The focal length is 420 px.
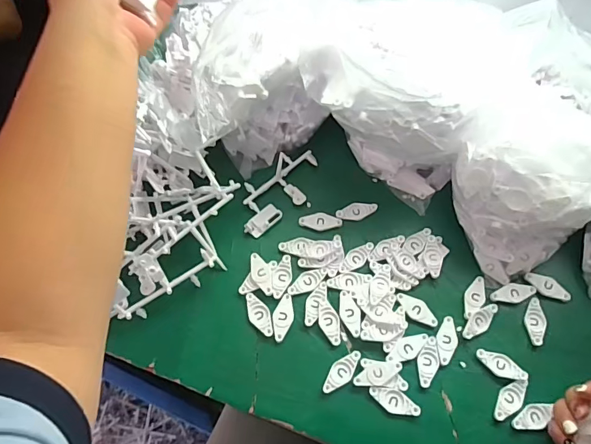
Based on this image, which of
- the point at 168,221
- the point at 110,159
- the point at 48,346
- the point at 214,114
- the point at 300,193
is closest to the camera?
the point at 48,346

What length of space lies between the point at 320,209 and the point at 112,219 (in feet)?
0.963

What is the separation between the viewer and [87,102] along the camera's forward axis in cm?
29.7

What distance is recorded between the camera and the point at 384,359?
1.501 feet

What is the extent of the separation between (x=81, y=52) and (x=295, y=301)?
32.0 cm

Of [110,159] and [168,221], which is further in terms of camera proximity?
[168,221]

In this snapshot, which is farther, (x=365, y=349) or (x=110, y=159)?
(x=365, y=349)

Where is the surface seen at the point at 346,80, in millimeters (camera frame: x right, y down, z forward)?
(53, -144, 427)

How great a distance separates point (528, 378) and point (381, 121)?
0.319m

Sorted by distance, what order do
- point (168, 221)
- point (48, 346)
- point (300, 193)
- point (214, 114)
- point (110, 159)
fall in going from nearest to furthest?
point (48, 346) < point (110, 159) < point (214, 114) < point (168, 221) < point (300, 193)

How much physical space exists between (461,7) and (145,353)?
534 mm

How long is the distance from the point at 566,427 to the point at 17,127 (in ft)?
1.712

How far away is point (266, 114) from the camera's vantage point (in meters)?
0.540

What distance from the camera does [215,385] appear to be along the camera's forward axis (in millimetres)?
461

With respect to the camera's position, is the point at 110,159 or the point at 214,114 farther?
the point at 214,114

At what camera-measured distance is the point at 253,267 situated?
0.505m

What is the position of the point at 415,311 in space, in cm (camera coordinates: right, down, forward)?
(14.0, 10.4, 48.0)

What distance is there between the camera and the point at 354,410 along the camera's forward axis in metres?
0.442

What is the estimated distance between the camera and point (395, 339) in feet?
1.524

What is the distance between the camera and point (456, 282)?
1.634ft

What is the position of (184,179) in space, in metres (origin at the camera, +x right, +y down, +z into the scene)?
(-0.139, -0.053, 0.539)

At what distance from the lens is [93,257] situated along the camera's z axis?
28.4 centimetres

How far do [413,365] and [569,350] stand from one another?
0.186 m
